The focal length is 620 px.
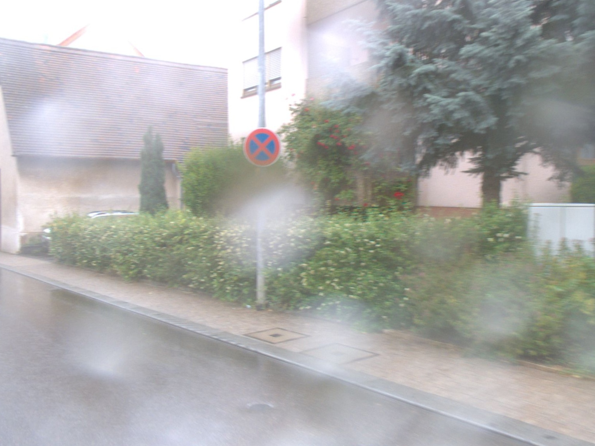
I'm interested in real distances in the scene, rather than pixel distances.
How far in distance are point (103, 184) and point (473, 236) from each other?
24145mm

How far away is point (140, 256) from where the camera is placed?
48.6 feet

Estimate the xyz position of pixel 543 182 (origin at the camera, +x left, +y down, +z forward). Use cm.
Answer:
(-592, -94, 1474)

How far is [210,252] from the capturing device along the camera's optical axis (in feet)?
37.9

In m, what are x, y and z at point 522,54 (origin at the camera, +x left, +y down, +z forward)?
(-2.79, -1.99, 7.58)

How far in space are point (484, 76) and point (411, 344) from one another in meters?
4.03

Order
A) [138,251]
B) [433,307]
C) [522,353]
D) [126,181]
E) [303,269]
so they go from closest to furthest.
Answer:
[522,353] → [433,307] → [303,269] → [138,251] → [126,181]

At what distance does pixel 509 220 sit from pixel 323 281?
2764mm

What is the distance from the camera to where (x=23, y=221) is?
89.6 feet

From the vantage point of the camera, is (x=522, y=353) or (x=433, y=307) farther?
(x=433, y=307)

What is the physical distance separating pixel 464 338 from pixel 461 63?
4.00m

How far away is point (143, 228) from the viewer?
46.7 ft

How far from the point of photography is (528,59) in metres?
7.57

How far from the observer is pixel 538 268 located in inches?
245

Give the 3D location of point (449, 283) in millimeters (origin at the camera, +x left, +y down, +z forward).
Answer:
(-1703, 650, 6919)

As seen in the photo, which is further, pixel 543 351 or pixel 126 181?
pixel 126 181

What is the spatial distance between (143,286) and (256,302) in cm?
453

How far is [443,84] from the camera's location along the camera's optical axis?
33.1 ft

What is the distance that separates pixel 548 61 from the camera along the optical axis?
7664 millimetres

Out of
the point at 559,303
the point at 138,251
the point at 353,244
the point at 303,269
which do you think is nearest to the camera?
the point at 559,303

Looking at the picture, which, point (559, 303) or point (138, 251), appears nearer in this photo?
point (559, 303)

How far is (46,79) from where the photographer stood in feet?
98.2

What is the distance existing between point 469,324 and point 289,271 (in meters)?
3.56
